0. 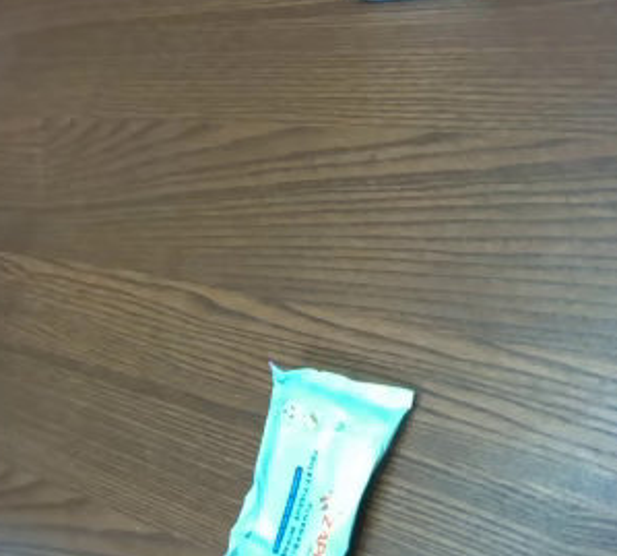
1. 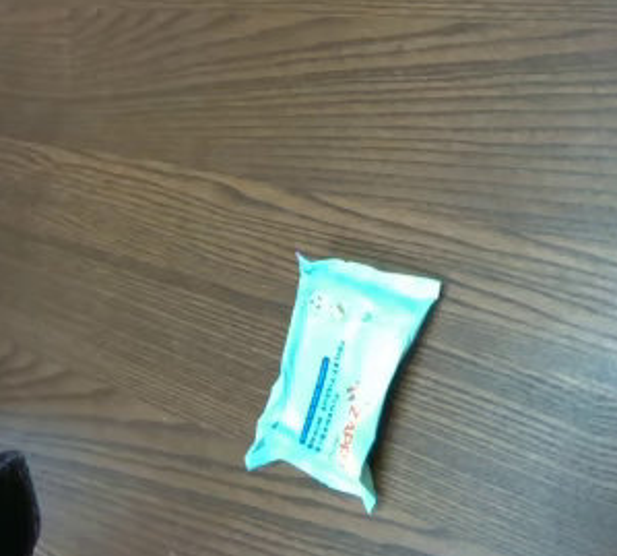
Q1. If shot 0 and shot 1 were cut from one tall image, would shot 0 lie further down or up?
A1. up

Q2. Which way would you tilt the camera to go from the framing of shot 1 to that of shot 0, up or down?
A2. up

